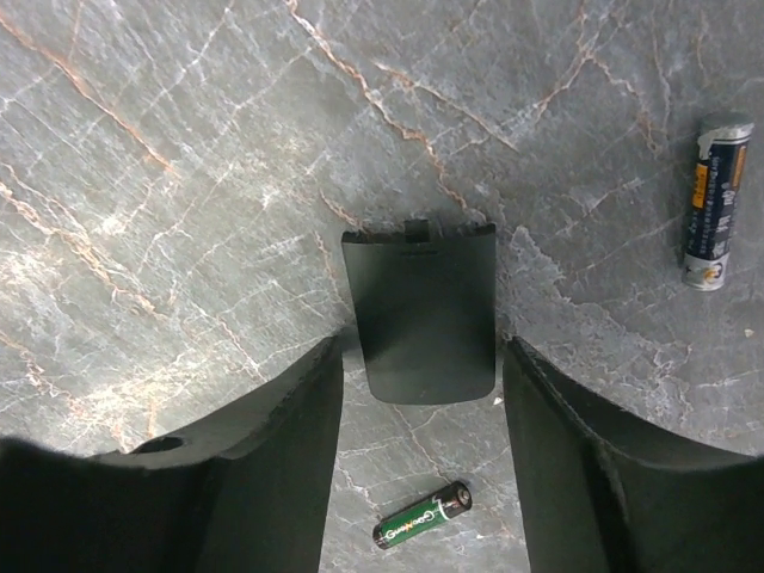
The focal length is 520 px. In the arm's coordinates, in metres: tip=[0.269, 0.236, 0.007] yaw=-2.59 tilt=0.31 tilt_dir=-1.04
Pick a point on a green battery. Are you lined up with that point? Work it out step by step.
Green battery: pixel (450, 501)
Going straight down, the gripper lands at: (422, 346)
Offset right in the image ≈ 0.010 m
Offset up in the image ≈ -0.068 m
Image right, in the arm's axes = (cos(yaw), sin(yaw)) = (cos(-2.59), sin(-2.59)) = (-0.852, -0.524)
Image up, in the arm's axes = (-sin(yaw), cos(yaw)) = (0.524, -0.852)
Move = offset right × image right + offset up × image up = 0.010 × (-0.852, -0.524) + (-0.068) × (0.524, -0.852) = (-0.044, 0.053) m
Target = tip + move = (0.269, 0.236) + (-0.044, 0.053) = (0.225, 0.289) m
Distance to move = √((-0.044)² + 0.053²) = 0.069 m
Lined up (within 0.02 m)? 0.069 ≥ 0.02, so no
